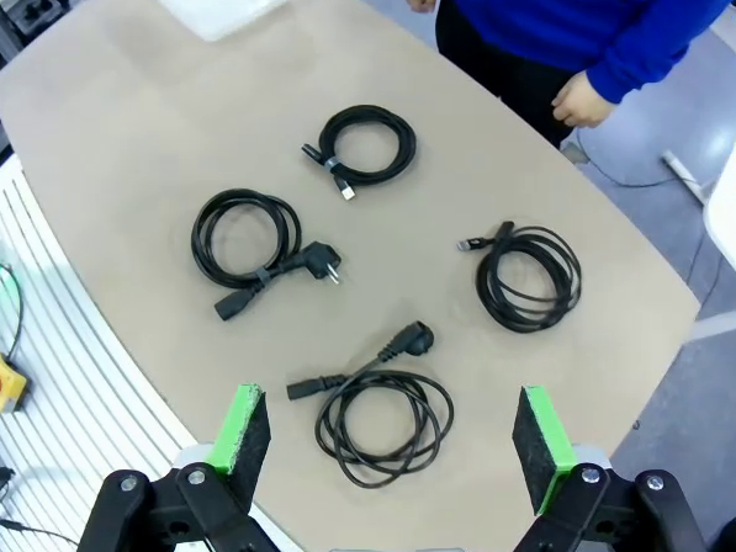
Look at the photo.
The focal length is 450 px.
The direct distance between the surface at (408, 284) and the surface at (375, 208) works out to 0.10m.
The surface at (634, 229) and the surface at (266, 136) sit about 0.53m from each other.
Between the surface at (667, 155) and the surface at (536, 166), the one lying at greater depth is the surface at (667, 155).
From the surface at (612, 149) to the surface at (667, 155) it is 0.29m.
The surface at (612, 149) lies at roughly 1.63m from the camera.
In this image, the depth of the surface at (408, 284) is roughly 0.53m.
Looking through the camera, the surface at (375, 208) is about 0.55m away.
